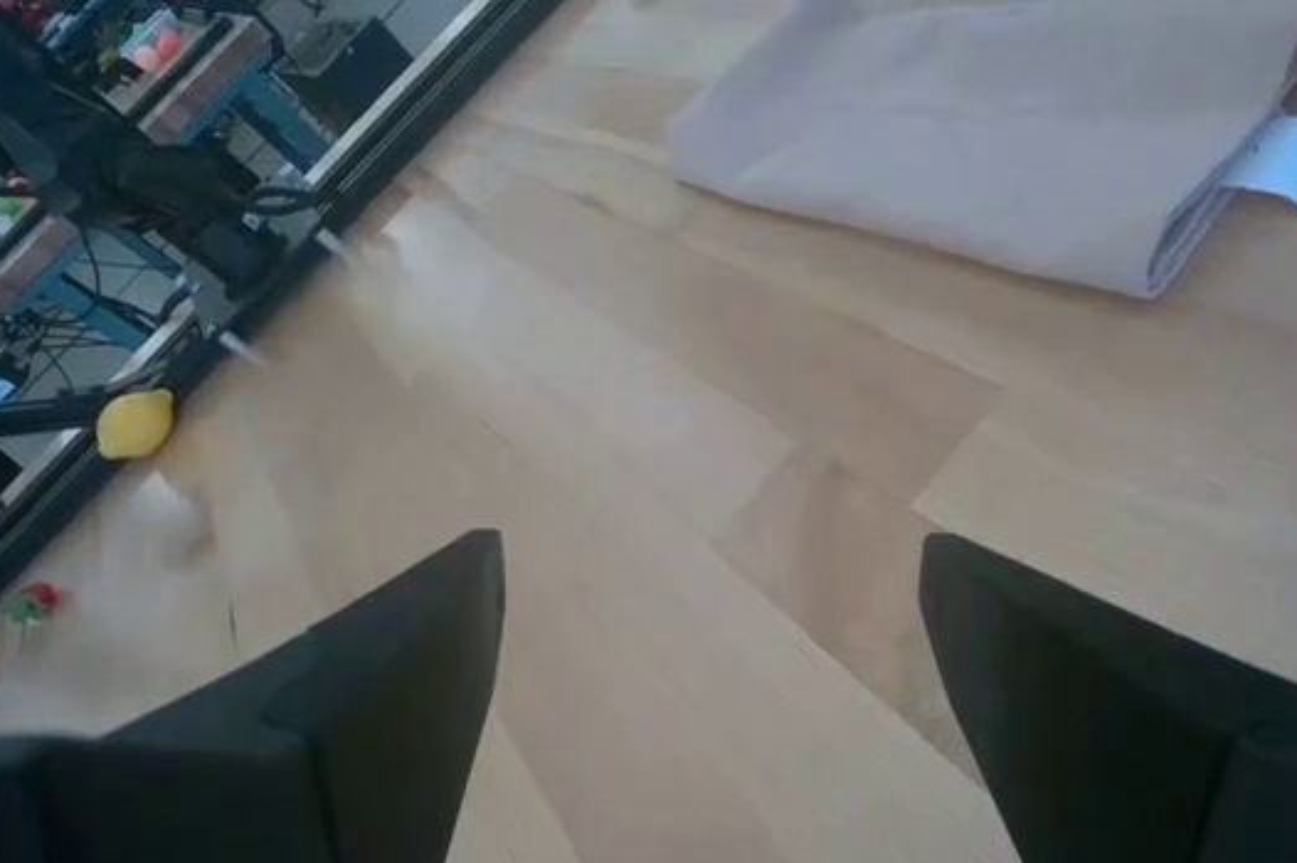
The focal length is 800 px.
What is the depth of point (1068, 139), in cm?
26.9
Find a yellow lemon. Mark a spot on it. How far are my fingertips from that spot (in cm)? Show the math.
Where the fingertips would meet: pixel (726, 581), depth ≈ 10.9 cm
Yellow lemon: pixel (136, 417), depth ≈ 58.3 cm
Forward = object depth - fingertip depth = 58.3 - 10.9 = 47.4 cm
Right of the fingertips ≈ -38.6 cm
Down from the fingertips ≈ -3.8 cm
Straight-line distance = sqrt(forward^2 + right^2 + down^2) = sqrt(47.4^2 + (-38.6)^2 + (-3.8)^2) = 61.2 cm
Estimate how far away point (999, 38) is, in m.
0.31
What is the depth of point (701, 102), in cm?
37.7
